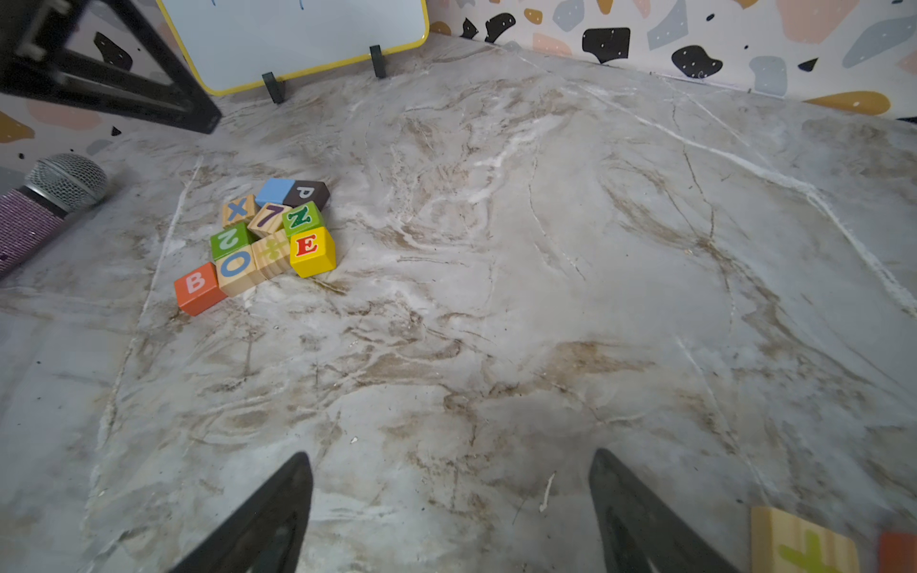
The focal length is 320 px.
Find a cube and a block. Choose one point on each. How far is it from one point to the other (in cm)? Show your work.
Cube: pixel (313, 259), depth ≈ 24.4 cm
Block: pixel (198, 293), depth ≈ 24.3 cm
Offset in the image plane ≈ 9.0 cm
Depth offset = 24.4 − 24.3 = 0.1 cm
Distance = √(offset in the image plane² + depth offset²) = √(9.0² + 0.1²) = 9.0 cm
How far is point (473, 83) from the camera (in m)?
0.38
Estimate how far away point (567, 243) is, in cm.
24.4
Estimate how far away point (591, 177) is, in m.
0.28
